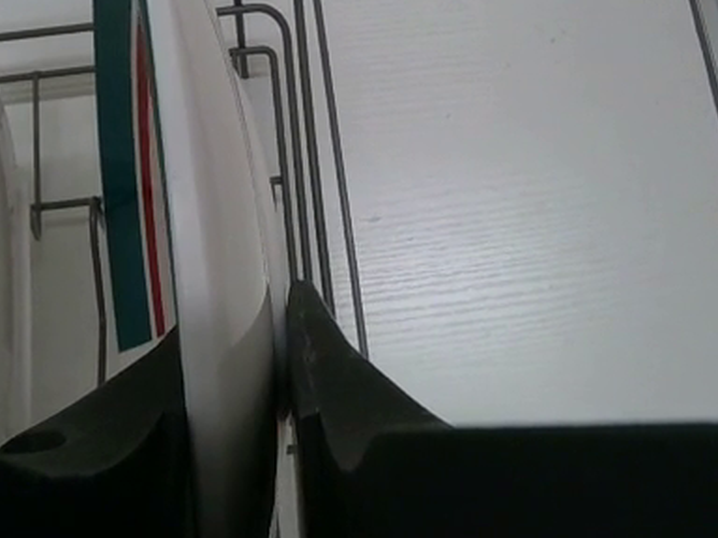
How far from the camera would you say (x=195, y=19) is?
0.11 metres

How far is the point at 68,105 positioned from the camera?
0.33m

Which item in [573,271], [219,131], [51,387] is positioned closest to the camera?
[219,131]

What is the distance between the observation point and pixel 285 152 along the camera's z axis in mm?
325

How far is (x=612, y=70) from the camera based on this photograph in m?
0.34

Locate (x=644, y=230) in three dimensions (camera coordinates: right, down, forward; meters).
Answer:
(0.124, -0.017, 0.335)

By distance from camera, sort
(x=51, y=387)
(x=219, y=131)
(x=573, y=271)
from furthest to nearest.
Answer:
(x=573, y=271) → (x=51, y=387) → (x=219, y=131)

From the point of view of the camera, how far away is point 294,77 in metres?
0.33

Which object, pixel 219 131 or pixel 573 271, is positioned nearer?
pixel 219 131

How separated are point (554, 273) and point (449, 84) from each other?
0.318 feet

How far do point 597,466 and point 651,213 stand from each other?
0.33 metres

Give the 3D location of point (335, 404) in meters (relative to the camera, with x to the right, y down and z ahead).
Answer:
(-0.003, 0.015, 0.087)

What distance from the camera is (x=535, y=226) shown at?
1.092 feet

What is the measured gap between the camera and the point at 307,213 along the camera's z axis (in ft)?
1.05

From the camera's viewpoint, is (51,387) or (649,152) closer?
(51,387)

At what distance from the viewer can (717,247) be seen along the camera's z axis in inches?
13.20

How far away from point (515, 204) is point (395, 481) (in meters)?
0.31

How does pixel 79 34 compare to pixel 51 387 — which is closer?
pixel 51 387

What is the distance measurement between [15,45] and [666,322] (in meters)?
0.32

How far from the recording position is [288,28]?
0.34 meters

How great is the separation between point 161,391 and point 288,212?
23.3 centimetres

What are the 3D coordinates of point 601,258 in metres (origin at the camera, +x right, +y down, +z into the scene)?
(0.104, -0.005, 0.332)

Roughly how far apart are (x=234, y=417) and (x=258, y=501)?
0.053 feet
